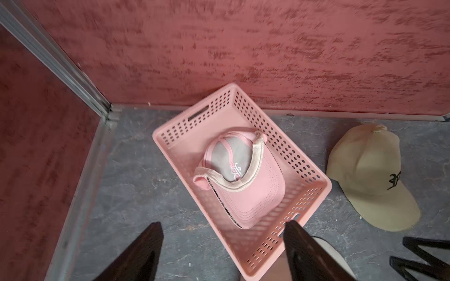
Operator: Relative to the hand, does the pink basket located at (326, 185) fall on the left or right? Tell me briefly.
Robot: Right for the pink basket.
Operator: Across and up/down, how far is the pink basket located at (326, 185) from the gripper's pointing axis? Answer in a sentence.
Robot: The gripper should go 22.4 cm right and 14.8 cm down.
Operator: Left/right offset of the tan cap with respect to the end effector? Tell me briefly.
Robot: Approximately 34.0 cm right.
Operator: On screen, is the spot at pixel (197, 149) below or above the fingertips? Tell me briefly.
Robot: In the picture, the spot at pixel (197, 149) is above the fingertips.
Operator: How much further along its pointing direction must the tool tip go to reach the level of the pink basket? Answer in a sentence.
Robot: The pink basket is 20.0 cm ahead.
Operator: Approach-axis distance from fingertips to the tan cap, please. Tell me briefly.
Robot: 23.8 cm from the fingertips.
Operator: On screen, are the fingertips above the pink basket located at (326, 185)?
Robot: No.
